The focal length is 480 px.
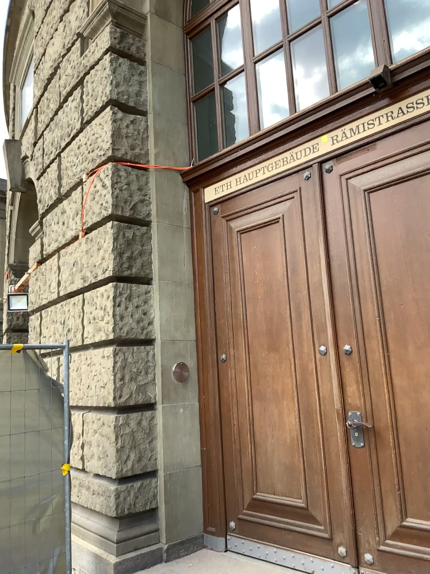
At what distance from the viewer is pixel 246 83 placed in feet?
13.3

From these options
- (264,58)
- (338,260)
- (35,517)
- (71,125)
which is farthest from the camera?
(71,125)

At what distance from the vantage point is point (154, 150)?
420 cm

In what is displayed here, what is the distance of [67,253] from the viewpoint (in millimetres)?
4562

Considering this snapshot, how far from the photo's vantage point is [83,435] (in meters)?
3.92

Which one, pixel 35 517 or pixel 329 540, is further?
pixel 35 517

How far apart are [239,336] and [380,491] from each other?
4.87ft

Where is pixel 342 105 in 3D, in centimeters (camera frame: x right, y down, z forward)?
(86, -122, 325)

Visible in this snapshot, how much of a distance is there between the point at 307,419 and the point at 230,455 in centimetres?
80

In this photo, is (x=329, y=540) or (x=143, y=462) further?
(x=143, y=462)

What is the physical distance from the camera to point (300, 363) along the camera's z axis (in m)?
3.39

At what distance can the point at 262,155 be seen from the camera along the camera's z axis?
3.78 meters

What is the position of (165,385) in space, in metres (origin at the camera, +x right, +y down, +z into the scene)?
(-0.41, 0.82, 3.90)

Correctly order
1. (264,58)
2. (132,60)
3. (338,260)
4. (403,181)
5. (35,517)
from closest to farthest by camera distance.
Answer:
1. (403,181)
2. (338,260)
3. (35,517)
4. (264,58)
5. (132,60)

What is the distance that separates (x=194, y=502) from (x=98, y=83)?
3.75 metres

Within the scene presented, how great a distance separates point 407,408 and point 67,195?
359 centimetres

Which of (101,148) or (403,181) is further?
(101,148)

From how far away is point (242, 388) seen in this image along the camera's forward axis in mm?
3758

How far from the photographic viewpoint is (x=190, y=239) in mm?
4293

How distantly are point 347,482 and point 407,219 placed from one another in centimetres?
169

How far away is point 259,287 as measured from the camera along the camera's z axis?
3.72 metres

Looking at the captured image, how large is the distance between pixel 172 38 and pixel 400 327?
3430 millimetres

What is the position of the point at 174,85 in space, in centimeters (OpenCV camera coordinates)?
(-39, -187, 449)
